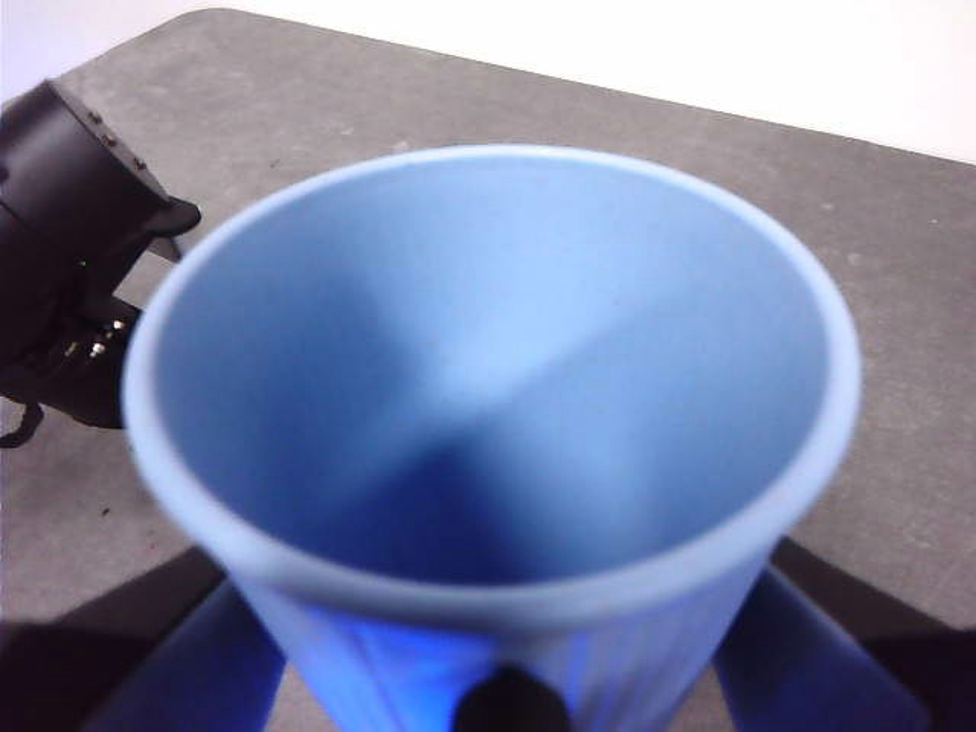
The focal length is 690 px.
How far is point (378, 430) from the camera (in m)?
0.121
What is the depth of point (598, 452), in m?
0.123
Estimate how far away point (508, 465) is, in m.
0.131
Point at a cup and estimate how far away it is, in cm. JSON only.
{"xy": [493, 410], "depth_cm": 12.6}
